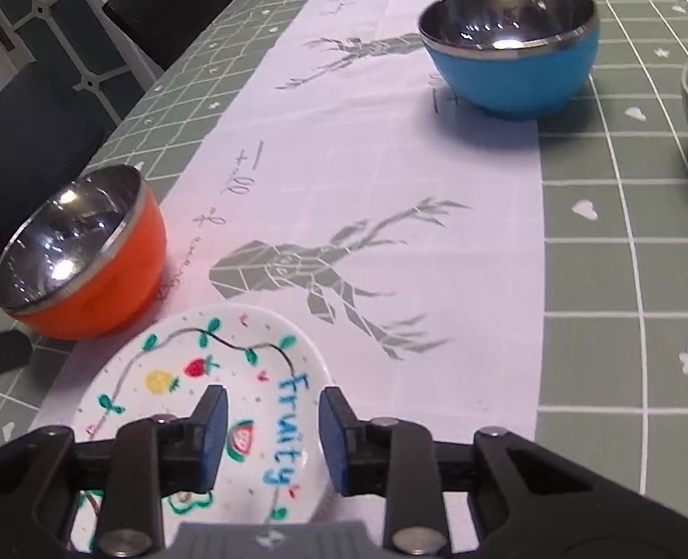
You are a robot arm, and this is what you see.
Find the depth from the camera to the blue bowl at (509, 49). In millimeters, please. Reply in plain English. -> The z-distance from the camera to the blue bowl at (509, 49) is 255 millimeters.
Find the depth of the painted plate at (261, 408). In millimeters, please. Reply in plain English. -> The z-distance from the camera to the painted plate at (261, 408) is 211 millimeters.
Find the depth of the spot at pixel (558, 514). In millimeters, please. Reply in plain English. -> The z-distance from the camera to the spot at pixel (558, 514) is 61 millimeters.
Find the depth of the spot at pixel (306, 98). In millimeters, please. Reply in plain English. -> The z-distance from the camera to the spot at pixel (306, 98) is 433 millimeters.
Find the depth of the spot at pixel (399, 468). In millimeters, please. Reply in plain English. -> The z-distance from the camera to the spot at pixel (399, 468) is 80 millimeters.
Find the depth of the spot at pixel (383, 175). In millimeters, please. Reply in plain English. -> The z-distance from the camera to the spot at pixel (383, 175) is 326 millimeters.
